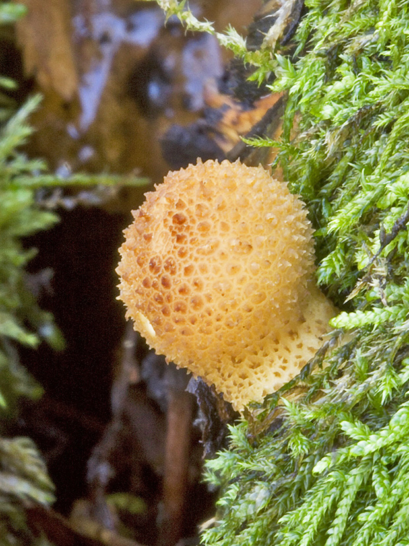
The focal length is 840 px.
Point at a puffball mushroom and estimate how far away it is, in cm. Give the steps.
Pixel: (225, 278)
Opposite edges: (182, 170), (271, 391)
Size in the image = sqrt((271 - 182)^2 + (391 - 170)^2) = 238 px
True size ≈ 3.2 cm
Depth = focal length * true size / size in the image = 840 * 3.2 / 238 = 11.3 cm
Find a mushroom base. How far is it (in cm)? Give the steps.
Pixel: (274, 356)
Opposite edges: (223, 397), (334, 308)
Size in the image = sqrt((334 - 223)^2 + (397 - 308)^2) = 142 px
True size ≈ 2.0 cm
Depth = focal length * true size / size in the image = 840 * 2.0 / 142 = 11.8 cm
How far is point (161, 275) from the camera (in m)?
0.114
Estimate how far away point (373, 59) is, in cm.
11.6
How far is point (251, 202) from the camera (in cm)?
11.4
